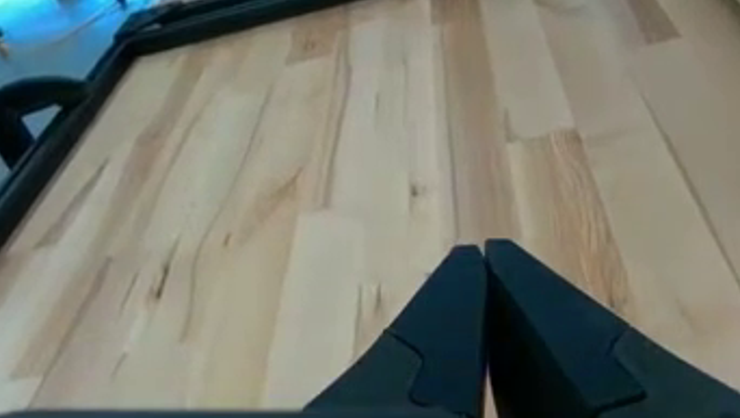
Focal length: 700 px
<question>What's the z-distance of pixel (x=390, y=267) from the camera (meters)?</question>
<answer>0.373m or so.</answer>
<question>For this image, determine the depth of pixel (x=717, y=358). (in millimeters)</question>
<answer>274mm from the camera.</answer>
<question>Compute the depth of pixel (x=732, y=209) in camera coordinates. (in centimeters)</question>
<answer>Roughly 32.9cm from the viewpoint.</answer>
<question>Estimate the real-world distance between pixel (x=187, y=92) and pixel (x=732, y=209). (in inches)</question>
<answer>approx 18.1in</answer>
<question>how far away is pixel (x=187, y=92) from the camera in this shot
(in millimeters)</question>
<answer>Approximately 624mm.</answer>
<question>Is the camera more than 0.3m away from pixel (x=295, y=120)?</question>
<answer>Yes</answer>
